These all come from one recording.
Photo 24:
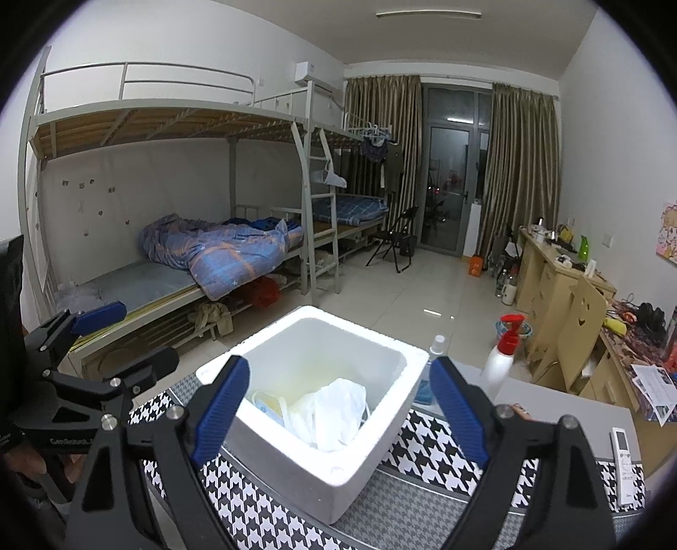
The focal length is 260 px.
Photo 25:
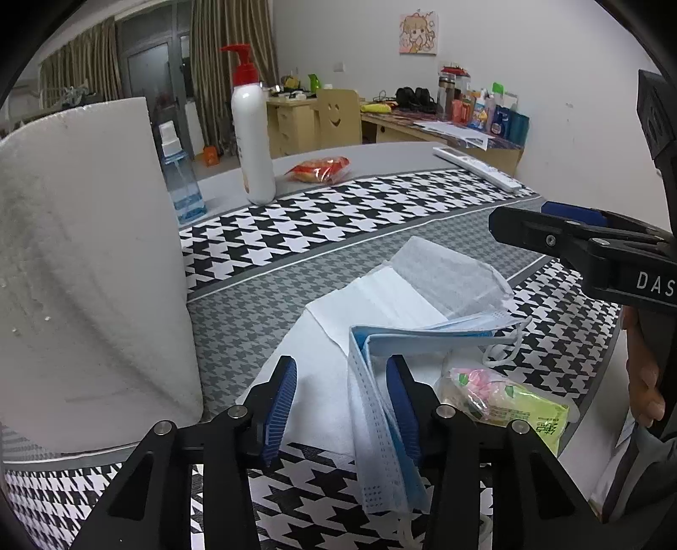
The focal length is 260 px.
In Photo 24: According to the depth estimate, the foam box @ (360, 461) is 15.1cm from the camera.
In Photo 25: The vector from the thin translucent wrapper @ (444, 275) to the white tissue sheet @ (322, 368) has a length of 12.8cm.
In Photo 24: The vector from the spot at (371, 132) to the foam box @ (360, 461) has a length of 337.3cm.
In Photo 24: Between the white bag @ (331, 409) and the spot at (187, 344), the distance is 166.3cm.
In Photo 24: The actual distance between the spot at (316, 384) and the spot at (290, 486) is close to 18.5cm.
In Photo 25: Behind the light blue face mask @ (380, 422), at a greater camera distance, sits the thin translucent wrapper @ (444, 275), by 11.7cm.
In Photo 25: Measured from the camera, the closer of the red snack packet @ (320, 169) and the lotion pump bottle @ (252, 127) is the lotion pump bottle.
